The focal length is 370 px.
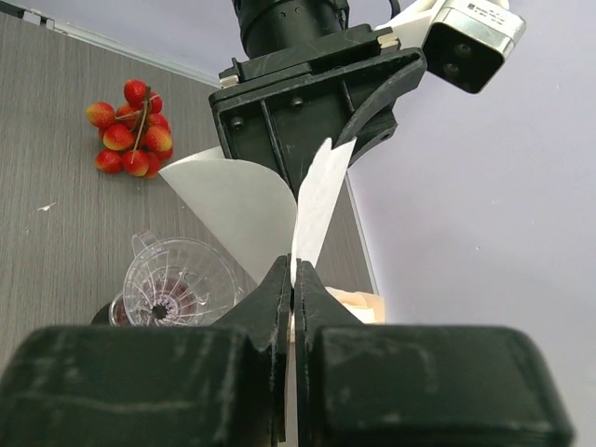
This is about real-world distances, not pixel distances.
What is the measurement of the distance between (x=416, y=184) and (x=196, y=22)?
0.55m

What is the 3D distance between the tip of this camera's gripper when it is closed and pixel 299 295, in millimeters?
48

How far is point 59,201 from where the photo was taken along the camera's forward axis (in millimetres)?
487

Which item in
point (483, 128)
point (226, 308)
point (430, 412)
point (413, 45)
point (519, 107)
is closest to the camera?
point (430, 412)

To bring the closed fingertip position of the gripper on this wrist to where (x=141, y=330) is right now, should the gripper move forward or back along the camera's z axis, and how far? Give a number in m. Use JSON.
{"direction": "back", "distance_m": 0.115}

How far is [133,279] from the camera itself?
0.31 meters

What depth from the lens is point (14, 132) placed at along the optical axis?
0.49 metres

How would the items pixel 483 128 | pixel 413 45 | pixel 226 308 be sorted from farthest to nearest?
pixel 483 128, pixel 226 308, pixel 413 45

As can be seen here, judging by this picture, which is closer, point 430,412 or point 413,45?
point 430,412

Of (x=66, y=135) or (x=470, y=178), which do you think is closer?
(x=66, y=135)

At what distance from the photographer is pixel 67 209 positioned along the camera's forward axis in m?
0.49

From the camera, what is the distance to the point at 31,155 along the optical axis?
0.49 meters

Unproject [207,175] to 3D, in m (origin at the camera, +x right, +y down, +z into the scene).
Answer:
(-0.046, -0.024, 0.183)

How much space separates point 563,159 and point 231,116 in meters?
0.60

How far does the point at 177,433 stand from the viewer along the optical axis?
29mm

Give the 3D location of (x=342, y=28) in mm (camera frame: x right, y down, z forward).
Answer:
(25, -112, 208)

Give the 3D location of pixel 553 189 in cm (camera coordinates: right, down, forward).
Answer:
(40.6, -5.4, 57.6)

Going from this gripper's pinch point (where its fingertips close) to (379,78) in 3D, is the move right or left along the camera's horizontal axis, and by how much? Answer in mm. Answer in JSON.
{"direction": "right", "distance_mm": 41}

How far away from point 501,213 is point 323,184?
22.75 inches

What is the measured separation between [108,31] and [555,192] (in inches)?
33.06

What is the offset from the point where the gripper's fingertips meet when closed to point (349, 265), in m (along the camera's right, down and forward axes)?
(0.110, 0.074, 0.633)

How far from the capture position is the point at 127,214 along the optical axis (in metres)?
0.54

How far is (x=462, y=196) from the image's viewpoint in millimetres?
692

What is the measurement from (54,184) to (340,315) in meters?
0.54

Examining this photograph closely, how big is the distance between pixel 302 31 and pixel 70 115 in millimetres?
500

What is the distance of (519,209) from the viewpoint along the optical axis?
61.2 centimetres

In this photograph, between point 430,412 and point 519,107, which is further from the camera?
point 519,107
